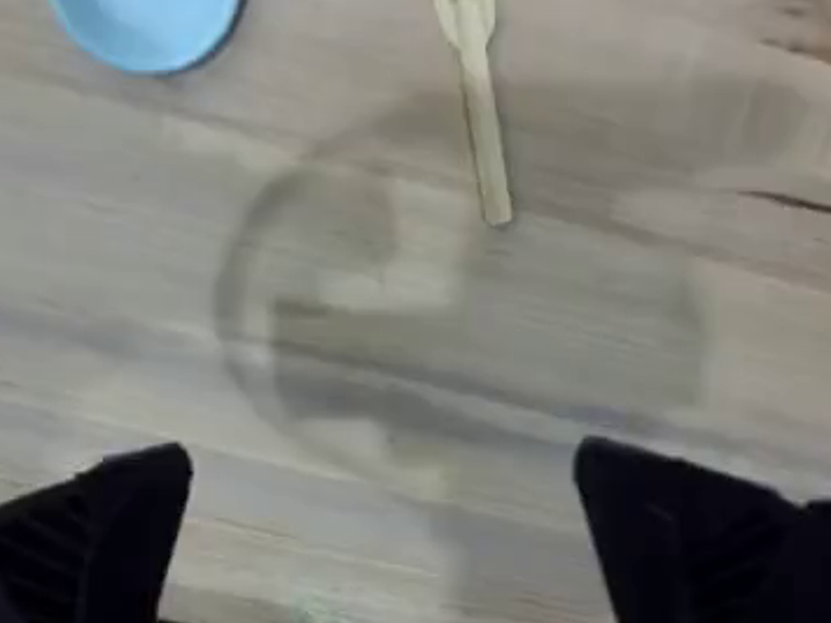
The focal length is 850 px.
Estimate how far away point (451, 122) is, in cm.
36.7
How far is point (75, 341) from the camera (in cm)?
39.3
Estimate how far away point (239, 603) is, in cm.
43.5
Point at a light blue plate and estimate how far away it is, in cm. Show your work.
Pixel: (148, 33)
Edges: (68, 35), (227, 35)
Apparent size = 227 - 68 = 159 px
Physical size ≈ 6.4 cm
Depth = focal length · physical size / apparent size = 850 · 6.4 / 159 = 34.2 cm
